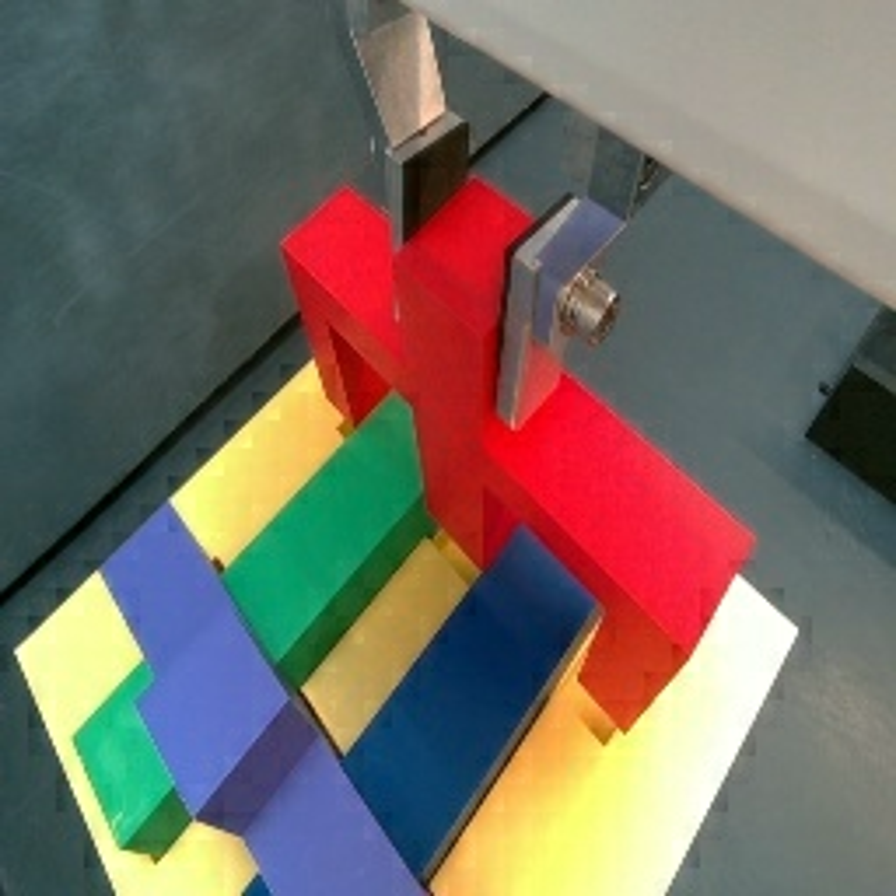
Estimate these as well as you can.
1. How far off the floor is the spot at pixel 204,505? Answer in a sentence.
It's 54 mm up.
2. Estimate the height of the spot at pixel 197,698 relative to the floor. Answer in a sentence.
It's 128 mm up.
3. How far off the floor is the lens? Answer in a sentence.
The camera is at 271 mm.
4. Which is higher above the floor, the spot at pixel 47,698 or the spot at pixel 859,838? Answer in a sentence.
It's the spot at pixel 47,698.
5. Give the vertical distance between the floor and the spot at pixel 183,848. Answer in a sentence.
It's 53 mm up.
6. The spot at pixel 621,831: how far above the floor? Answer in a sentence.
Its height is 53 mm.
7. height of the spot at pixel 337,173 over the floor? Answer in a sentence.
It's 42 mm up.
